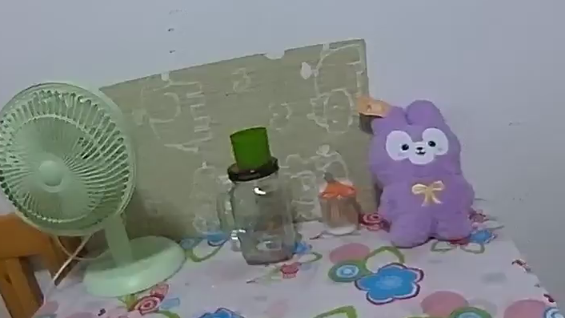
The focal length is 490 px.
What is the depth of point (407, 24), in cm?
71.1
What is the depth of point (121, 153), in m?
0.574
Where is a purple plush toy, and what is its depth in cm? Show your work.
Pixel: (426, 195)
Opposite edges: (379, 182), (460, 165)
Span in pixels = √((460 - 379)² + (182 - 165)²) = 83 px
Physical span ≈ 12.0 cm
Distance = focal length · physical span / span in pixels = 490 · 12.0 / 83 = 70.8 cm
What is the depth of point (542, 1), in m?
0.694
